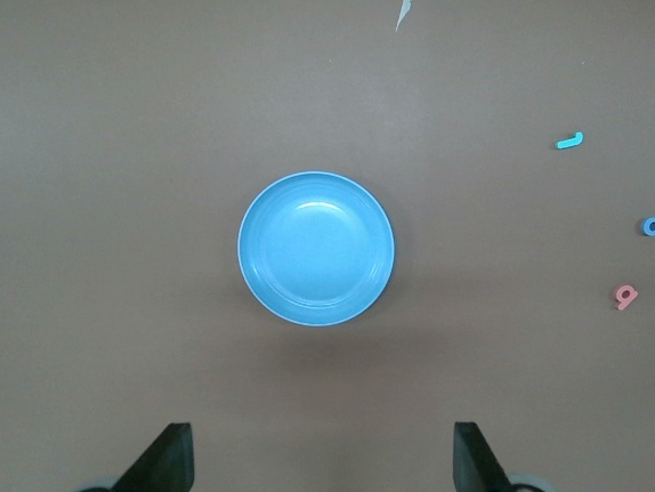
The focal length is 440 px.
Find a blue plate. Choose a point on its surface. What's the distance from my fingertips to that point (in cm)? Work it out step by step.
Where the fingertips would meet: pixel (325, 431), depth ≈ 16.4 cm
Blue plate: pixel (315, 248), depth ≈ 57.5 cm
Ahead = object depth - fingertip depth = 57.5 - 16.4 = 41.1 cm
Right of the fingertips ≈ -3.8 cm
Down from the fingertips ≈ -8.3 cm
Straight-line distance = sqrt(ahead^2 + right^2 + down^2) = sqrt(41.1^2 + (-3.8)^2 + (-8.3)^2) = 42.1 cm
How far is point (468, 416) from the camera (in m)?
0.620
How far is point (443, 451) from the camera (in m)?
0.630
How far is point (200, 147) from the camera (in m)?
0.558
